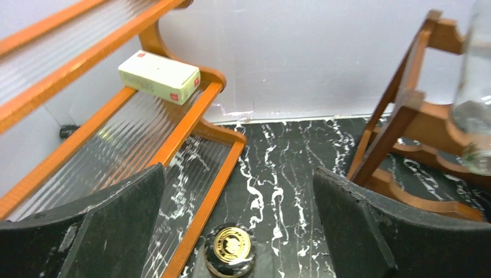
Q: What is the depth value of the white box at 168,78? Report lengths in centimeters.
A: 36.9 centimeters
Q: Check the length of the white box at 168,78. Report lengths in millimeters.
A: 121 millimeters
